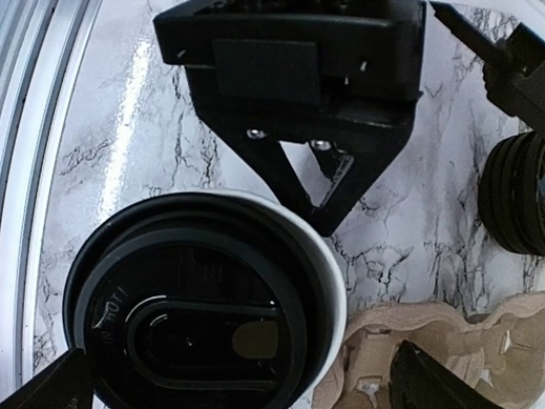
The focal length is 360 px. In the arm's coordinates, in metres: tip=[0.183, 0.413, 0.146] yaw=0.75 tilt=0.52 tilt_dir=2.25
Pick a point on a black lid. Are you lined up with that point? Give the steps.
Black lid: at (194, 311)
Spot straight below the gripper: (240, 359)
Offset right in the picture ≈ -0.013 m
Offset up in the picture ≈ 0.017 m
Picture right, in the arm's axes = (cos(yaw), sin(yaw)) = (cos(0.75), sin(0.75)) = (0.732, 0.682)
Picture up, in the arm's axes = (-sin(yaw), cos(yaw)) = (-0.682, 0.732)
Move = offset right * picture right + offset up * picture up = -0.013 * (0.732, 0.682) + 0.017 * (-0.682, 0.732) = (-0.021, 0.004) m
Target = tip + move = (0.183, 0.413) + (-0.021, 0.004) = (0.162, 0.417) m
Length of the move = sqrt((-0.021)^2 + 0.004^2) = 0.021 m
Lined up (within 0.02 m)? 0.021 >= 0.02, so no
